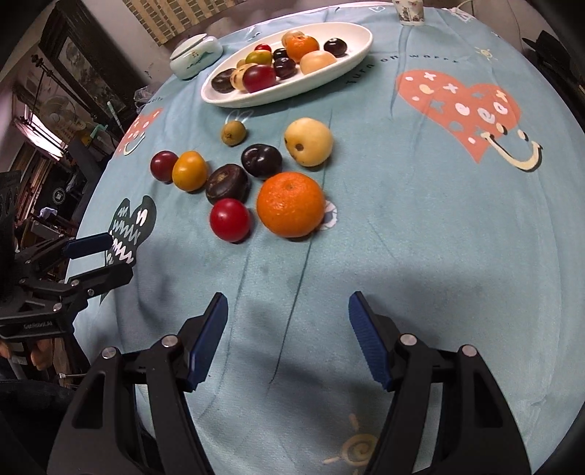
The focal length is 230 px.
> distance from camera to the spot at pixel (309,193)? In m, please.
0.134
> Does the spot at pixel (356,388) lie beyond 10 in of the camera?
no
